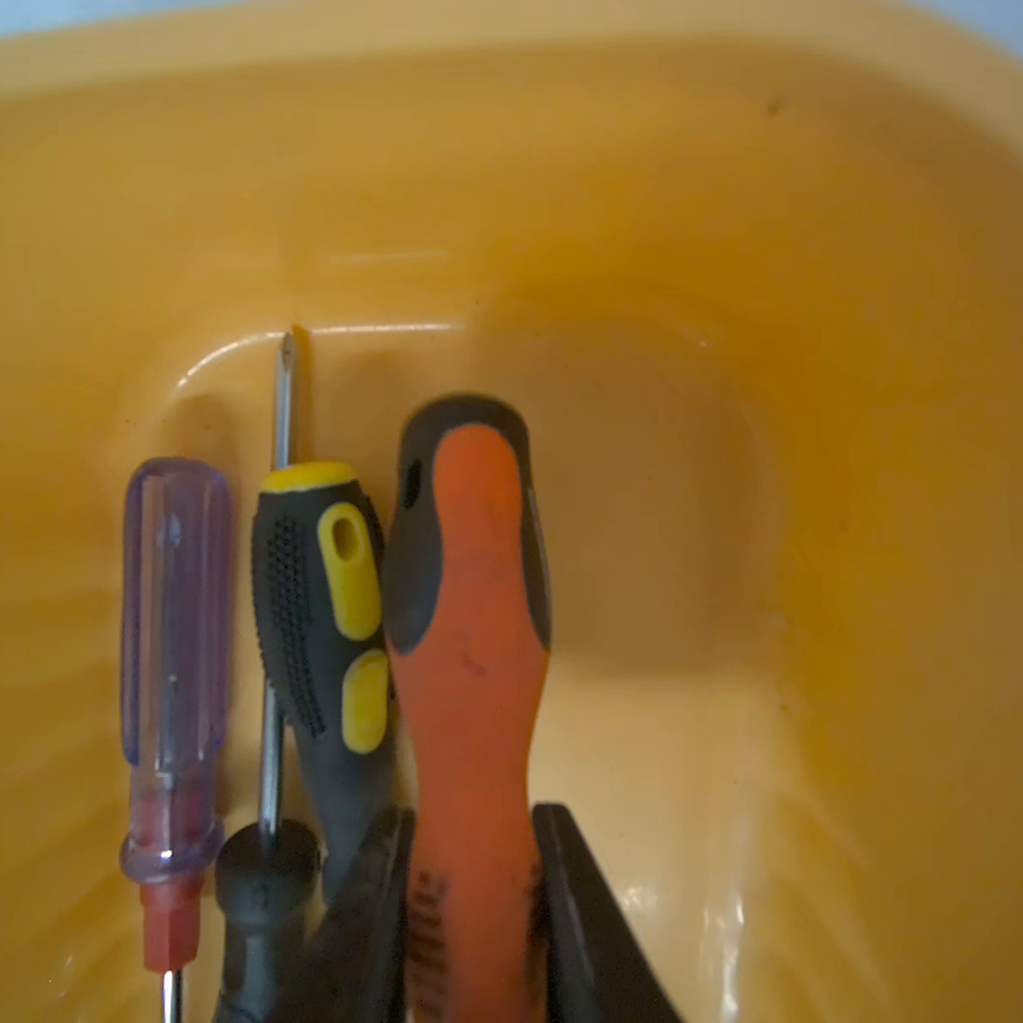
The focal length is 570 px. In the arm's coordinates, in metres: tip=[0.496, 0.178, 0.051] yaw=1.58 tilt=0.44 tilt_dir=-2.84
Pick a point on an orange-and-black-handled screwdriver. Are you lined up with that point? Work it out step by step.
Orange-and-black-handled screwdriver: pixel (463, 971)
Spot straight below the gripper: (474, 838)
Gap right in the picture ≈ 0.002 m
Gap up in the picture ≈ 0.001 m
Picture right, in the arm's axes = (cos(yaw), sin(yaw)) = (cos(1.58), sin(1.58)) = (-0.009, 1.000)
Picture up, in the arm's axes = (-sin(yaw), cos(yaw)) = (-1.000, -0.009)
Move = gap right * picture right + gap up * picture up = 0.002 * (-0.009, 1.000) + 0.001 * (-1.000, -0.009) = (-0.001, 0.002) m
Target = tip + move = (0.496, 0.178) + (-0.001, 0.002) = (0.495, 0.180) m
Length of the move = sqrt((-0.001)^2 + 0.002^2) = 0.002 m
Lined up (within 0.02 m)? 0.002 < 0.02, so yes
